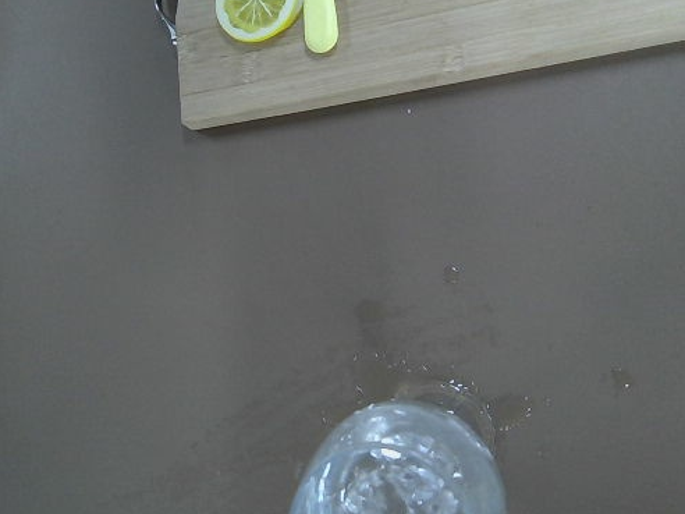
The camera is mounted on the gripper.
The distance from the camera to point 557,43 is 387 mm.
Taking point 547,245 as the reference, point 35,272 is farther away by 80 mm.
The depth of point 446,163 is 411 mm.
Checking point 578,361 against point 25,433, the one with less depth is point 578,361.
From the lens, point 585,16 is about 385 mm away.
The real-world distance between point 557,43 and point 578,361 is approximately 187 mm.
